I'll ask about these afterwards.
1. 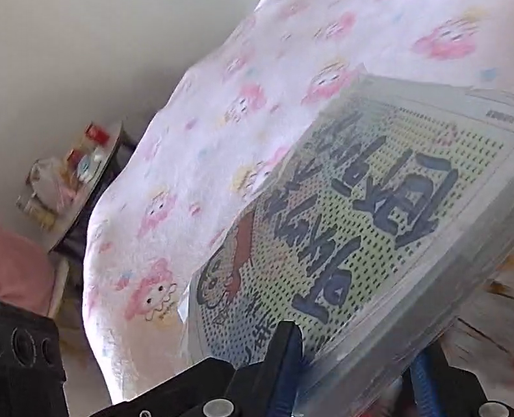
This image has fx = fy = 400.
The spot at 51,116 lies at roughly 176 cm from the camera.
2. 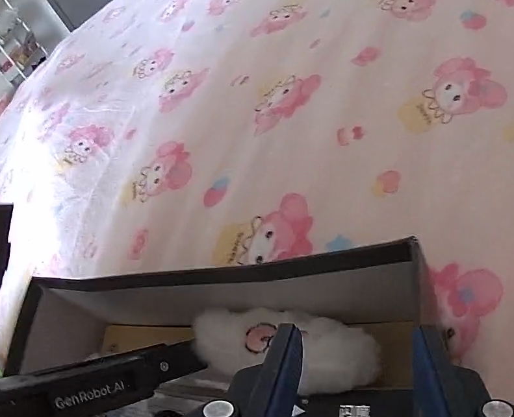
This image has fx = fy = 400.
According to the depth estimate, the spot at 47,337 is 29 cm from the camera.
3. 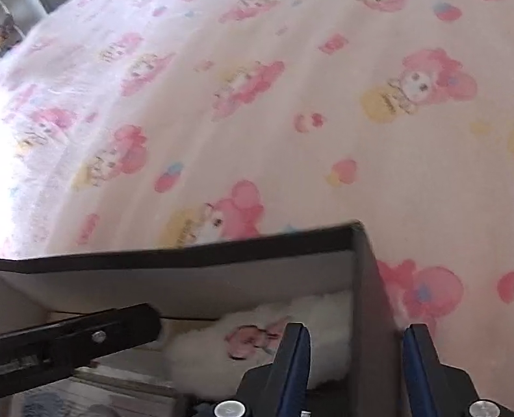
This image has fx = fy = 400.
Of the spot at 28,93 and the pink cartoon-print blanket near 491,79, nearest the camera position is the pink cartoon-print blanket near 491,79.
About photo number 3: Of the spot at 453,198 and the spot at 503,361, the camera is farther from the spot at 453,198.
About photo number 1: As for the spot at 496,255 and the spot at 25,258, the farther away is the spot at 25,258.
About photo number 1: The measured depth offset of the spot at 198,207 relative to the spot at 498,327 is 32 cm.
